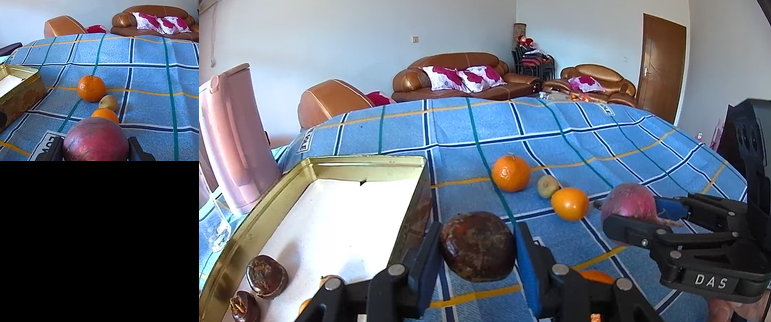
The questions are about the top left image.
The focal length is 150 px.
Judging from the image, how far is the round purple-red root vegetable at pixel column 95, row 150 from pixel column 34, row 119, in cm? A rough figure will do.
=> About 17 cm.
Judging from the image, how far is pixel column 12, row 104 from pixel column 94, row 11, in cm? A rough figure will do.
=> About 257 cm.
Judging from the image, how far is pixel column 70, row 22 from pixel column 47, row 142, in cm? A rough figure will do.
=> About 134 cm.
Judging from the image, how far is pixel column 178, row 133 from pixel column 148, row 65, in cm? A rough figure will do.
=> About 17 cm.
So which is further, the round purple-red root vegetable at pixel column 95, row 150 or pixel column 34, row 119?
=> Pixel column 34, row 119.
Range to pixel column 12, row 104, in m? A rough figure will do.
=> About 0.22 m.
